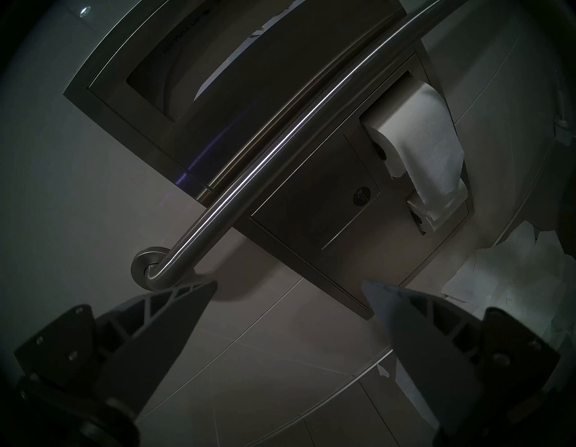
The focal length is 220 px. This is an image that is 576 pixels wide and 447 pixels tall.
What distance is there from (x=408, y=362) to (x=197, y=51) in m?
0.364

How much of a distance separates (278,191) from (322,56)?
202 mm

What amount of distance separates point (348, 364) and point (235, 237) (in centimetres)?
63.8

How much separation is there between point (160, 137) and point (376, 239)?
42.8 cm

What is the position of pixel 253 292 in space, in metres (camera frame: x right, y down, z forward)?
(-0.066, 0.132, 0.419)

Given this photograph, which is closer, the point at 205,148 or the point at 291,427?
the point at 205,148

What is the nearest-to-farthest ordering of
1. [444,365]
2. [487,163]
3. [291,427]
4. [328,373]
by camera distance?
1. [444,365]
2. [487,163]
3. [328,373]
4. [291,427]

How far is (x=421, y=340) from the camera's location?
68mm

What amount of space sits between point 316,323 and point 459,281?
52.0 cm

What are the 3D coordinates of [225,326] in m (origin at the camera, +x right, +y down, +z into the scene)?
(-0.127, 0.211, 0.436)

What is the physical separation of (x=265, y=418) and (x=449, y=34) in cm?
121.8

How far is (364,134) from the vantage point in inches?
13.42

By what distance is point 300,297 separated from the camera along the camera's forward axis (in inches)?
18.42

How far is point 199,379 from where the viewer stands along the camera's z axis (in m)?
0.491

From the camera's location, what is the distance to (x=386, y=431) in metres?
0.589

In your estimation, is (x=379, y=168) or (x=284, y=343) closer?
(x=379, y=168)

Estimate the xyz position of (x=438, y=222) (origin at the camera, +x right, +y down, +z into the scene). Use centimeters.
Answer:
(31.9, -0.5, 43.2)

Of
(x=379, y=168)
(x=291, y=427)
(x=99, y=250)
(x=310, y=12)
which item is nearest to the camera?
(x=310, y=12)

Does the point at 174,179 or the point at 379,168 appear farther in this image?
the point at 379,168

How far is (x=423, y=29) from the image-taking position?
0.744ft

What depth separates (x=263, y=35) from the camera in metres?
0.240

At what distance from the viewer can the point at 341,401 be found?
2.454 ft

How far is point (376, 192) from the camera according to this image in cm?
40.1
